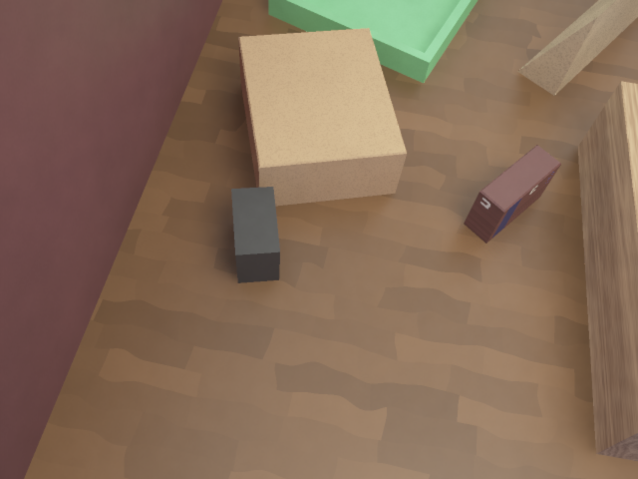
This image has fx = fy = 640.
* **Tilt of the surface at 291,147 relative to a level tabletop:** 0 deg
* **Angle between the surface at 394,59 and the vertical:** 0 deg
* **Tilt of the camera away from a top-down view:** 31 deg
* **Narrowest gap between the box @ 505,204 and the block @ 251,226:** 10.9 cm
